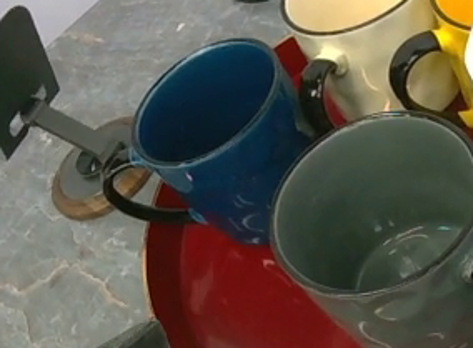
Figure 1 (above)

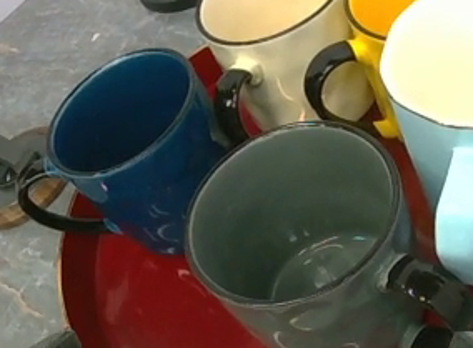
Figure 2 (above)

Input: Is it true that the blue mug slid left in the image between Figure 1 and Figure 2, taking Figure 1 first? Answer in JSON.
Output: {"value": "yes"}
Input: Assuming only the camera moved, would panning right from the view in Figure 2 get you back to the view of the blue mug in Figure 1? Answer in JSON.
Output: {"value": "no"}
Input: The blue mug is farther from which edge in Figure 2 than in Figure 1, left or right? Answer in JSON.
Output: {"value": "right"}
